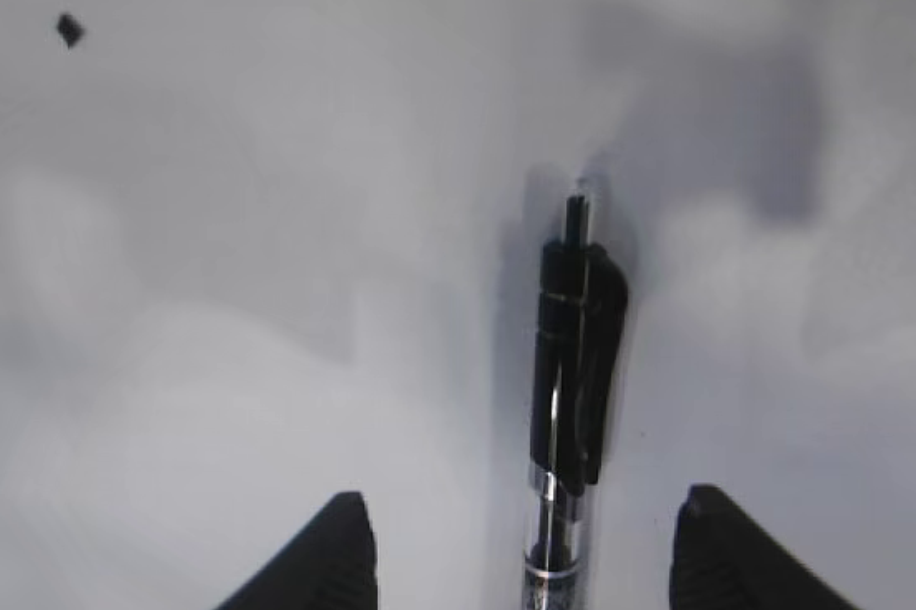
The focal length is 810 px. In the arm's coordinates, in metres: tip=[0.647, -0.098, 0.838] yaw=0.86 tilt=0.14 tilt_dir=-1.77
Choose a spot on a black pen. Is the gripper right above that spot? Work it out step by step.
Black pen: pixel (562, 474)
Going straight down, the gripper lands at: (536, 393)
Error right in the picture ≈ 0.005 m
Error up in the picture ≈ -0.017 m
Picture right, in the arm's axes = (cos(yaw), sin(yaw)) = (cos(0.86), sin(0.86)) = (0.652, 0.758)
Picture up, in the arm's axes = (-sin(yaw), cos(yaw)) = (-0.758, 0.652)
Move = error right × picture right + error up × picture up = 0.005 × (0.652, 0.758) + (-0.017) × (-0.758, 0.652) = (0.016, -0.007) m
Target = tip + move = (0.647, -0.098) + (0.016, -0.007) = (0.663, -0.105) m
Length of the move = √(0.016² + (-0.007)²) = 0.017 m
Lined up (within 0.02 m)? 0.017 < 0.02, so yes
